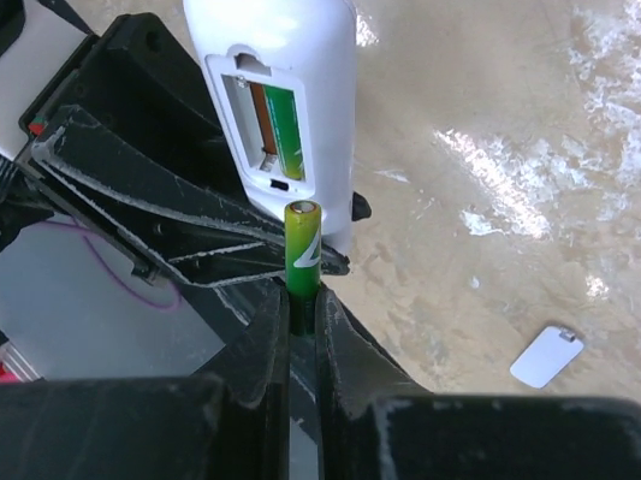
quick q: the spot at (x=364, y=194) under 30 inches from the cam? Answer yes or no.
yes
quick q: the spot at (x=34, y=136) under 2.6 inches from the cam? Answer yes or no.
no
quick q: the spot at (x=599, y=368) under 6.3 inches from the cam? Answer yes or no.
no
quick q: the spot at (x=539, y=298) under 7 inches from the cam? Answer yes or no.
no
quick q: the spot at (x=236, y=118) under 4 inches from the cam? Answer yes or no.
no
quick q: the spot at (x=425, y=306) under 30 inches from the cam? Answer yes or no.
yes
